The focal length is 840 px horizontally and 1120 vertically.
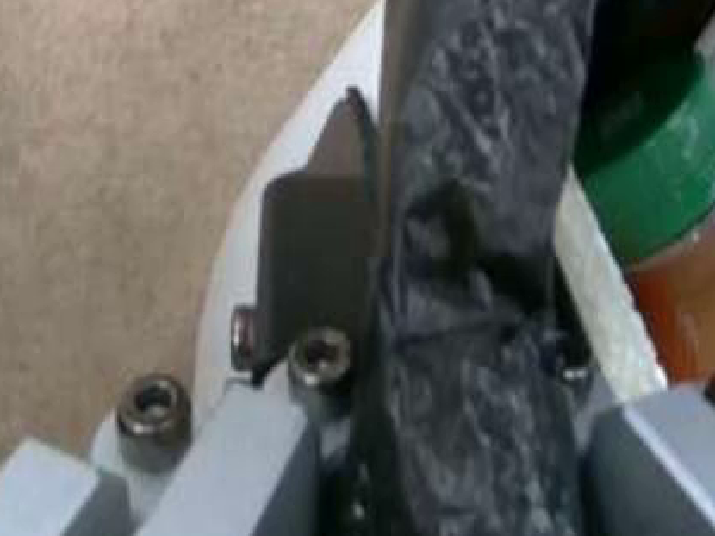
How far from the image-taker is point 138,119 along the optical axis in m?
0.490

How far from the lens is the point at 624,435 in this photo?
9.0 cm

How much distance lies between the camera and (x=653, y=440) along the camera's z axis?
0.282 feet

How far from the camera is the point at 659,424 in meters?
0.088

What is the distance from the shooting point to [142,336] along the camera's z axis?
450 mm

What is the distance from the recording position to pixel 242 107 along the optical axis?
1.695ft

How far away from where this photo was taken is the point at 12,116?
1.521 feet

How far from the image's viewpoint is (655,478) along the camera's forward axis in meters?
0.085

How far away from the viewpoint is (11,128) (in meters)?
0.461
